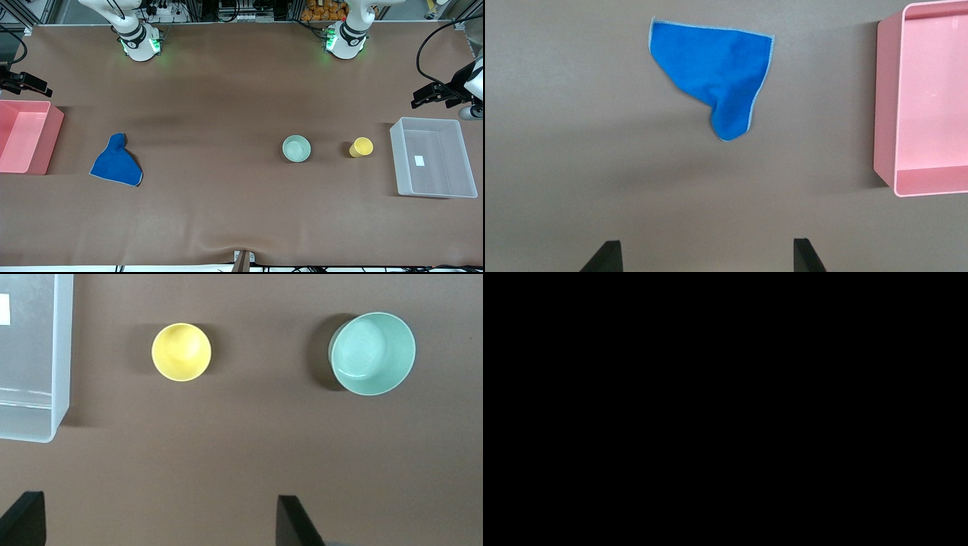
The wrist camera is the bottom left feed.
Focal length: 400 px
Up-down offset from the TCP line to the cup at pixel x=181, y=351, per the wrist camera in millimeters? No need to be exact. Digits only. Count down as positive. -48
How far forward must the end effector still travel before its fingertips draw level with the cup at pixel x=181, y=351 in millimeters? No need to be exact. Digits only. 435
